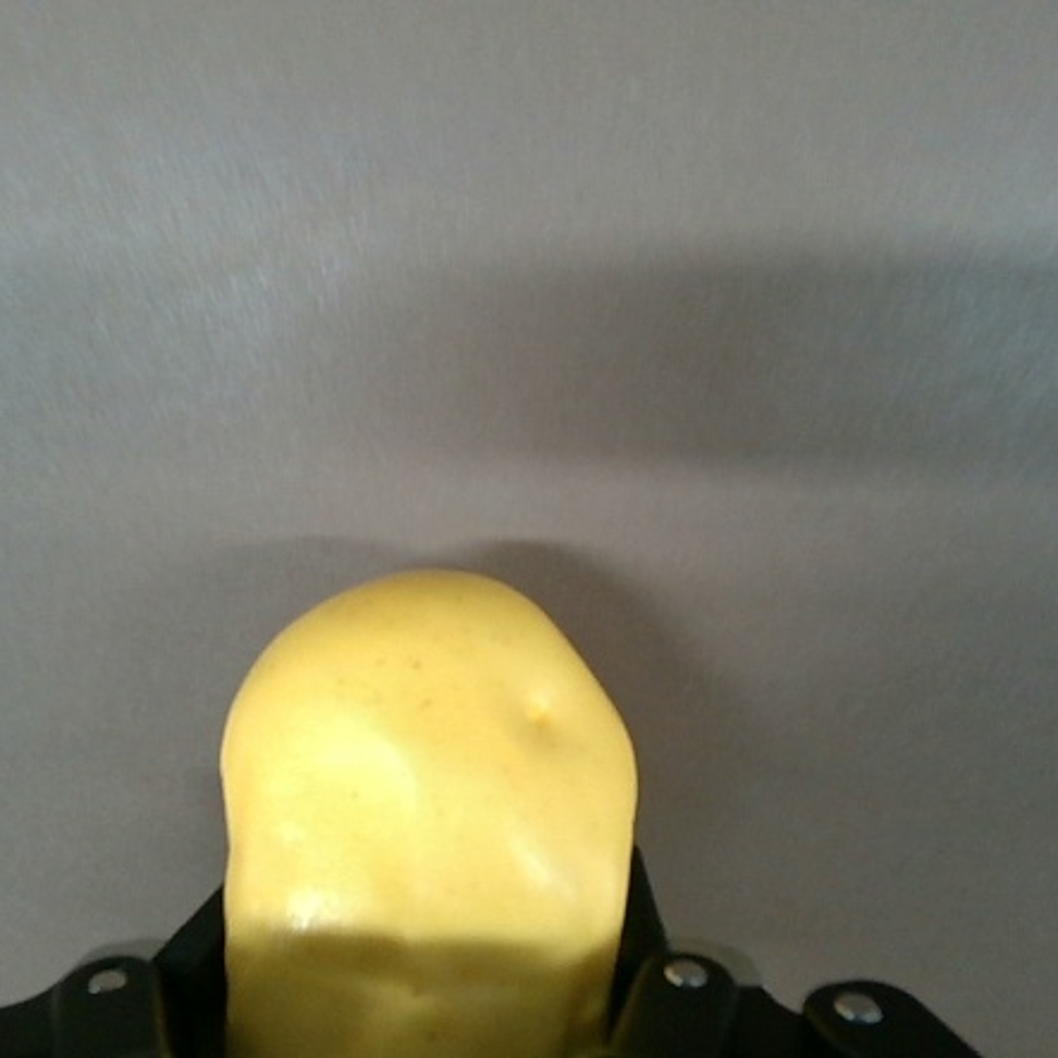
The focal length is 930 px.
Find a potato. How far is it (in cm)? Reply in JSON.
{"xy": [431, 758], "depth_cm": 11.2}
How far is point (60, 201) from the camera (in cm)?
14.3
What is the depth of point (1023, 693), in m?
0.150
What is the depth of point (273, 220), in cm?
14.1
